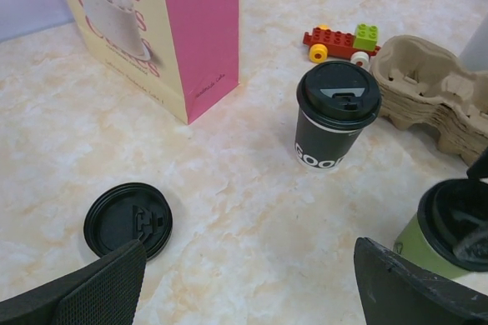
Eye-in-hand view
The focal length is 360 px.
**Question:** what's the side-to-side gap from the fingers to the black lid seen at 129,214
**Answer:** That's 0.13 m left.

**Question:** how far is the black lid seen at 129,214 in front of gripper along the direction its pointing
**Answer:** Something like 0.16 m.

